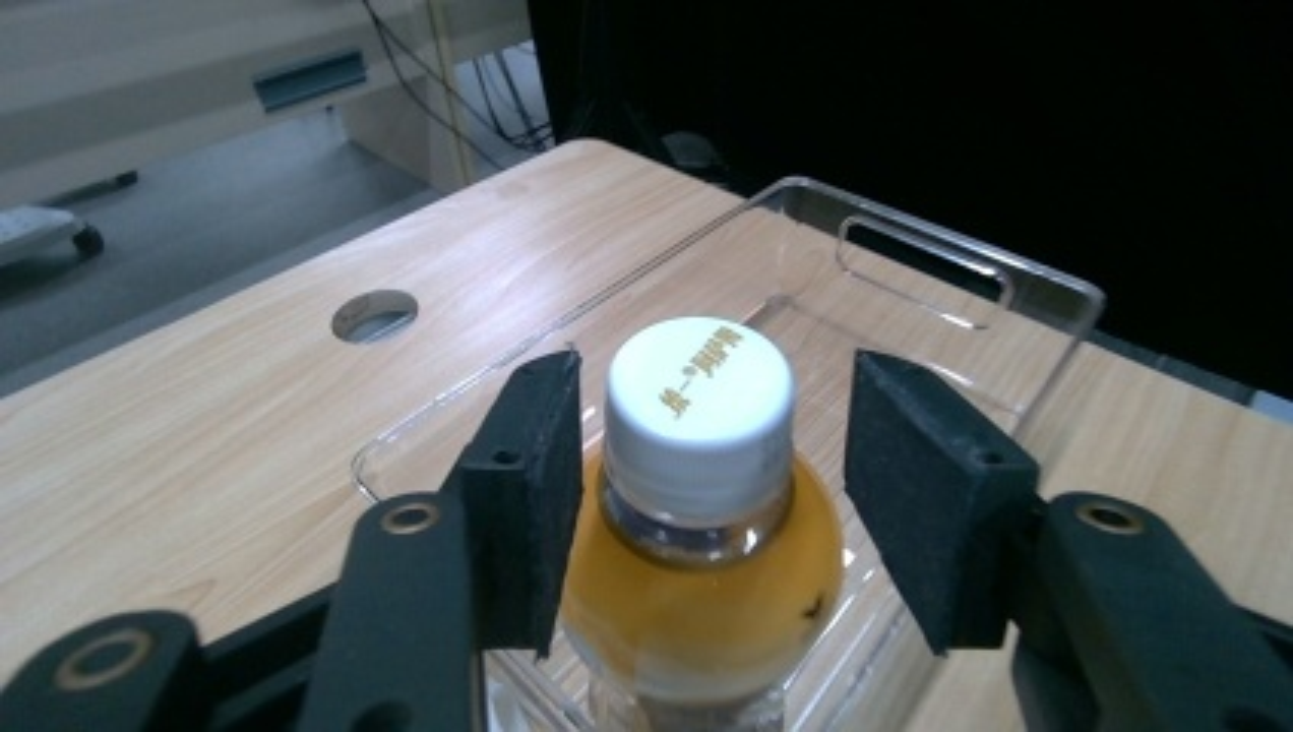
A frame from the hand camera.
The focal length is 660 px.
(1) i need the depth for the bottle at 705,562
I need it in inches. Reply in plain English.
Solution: Measured from the camera, the bottle at 705,562 is 3.7 in away.
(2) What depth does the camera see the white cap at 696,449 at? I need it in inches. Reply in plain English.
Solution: The camera is separated from the white cap at 696,449 by 3.3 in.
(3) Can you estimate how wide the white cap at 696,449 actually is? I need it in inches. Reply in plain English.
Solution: To fit around the white cap at 696,449, the fingers should spread 1.0 in.
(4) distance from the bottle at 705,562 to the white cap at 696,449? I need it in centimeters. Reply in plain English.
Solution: distance from the bottle at 705,562 to the white cap at 696,449 is roughly 2.0 cm
